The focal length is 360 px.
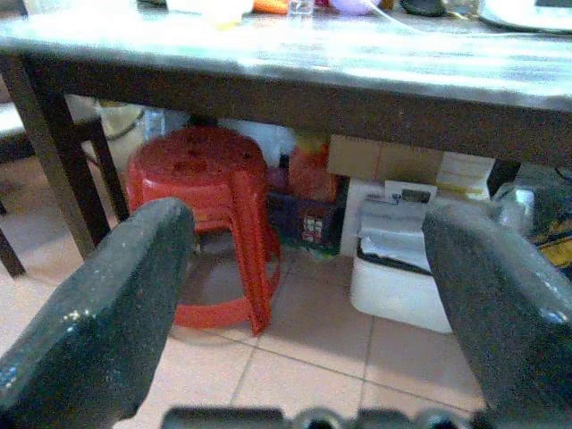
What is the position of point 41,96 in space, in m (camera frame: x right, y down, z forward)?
(-0.450, -0.206, 0.667)

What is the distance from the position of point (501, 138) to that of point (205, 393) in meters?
0.77

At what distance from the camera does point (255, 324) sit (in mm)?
912

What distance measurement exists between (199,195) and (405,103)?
0.42m

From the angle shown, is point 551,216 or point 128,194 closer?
point 128,194

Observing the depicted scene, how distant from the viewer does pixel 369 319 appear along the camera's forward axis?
98.0 cm

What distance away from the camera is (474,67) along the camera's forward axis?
0.48m

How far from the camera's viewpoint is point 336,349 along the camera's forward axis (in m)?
0.91

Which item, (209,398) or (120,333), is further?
(209,398)

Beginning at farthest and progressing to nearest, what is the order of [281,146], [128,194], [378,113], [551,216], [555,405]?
[281,146] → [551,216] → [128,194] → [378,113] → [555,405]

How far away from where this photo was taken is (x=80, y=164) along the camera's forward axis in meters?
0.78

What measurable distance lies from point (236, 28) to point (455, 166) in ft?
2.14

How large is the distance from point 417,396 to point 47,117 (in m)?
0.97

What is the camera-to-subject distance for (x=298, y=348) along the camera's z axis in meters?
0.91

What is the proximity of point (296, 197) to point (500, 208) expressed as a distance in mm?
556

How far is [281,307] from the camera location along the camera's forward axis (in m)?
1.00

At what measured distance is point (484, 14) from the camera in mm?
756

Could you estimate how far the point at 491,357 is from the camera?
2.89 inches

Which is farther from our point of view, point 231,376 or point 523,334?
point 231,376

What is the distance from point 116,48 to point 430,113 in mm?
448

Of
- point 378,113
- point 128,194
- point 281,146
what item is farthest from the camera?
point 281,146

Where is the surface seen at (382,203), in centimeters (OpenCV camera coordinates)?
(25.1, -1.5, 95.1)
